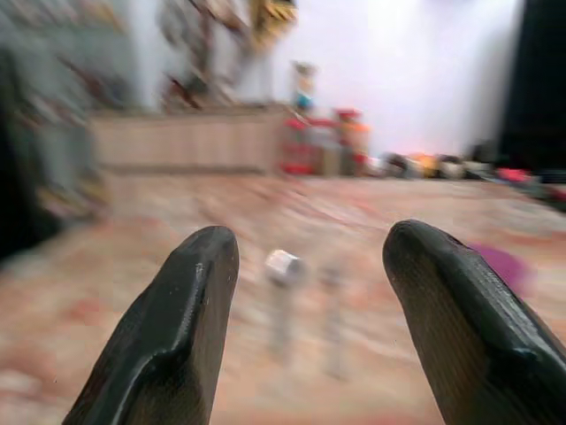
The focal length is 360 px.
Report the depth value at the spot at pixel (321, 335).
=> 34.6 centimetres
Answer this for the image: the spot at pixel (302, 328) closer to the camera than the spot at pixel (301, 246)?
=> yes
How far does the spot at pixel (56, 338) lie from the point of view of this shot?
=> 34.0 centimetres
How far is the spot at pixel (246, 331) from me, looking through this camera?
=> 35.0 centimetres
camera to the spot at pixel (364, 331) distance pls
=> 35.0 centimetres
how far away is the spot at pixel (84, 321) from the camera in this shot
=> 36.3 centimetres
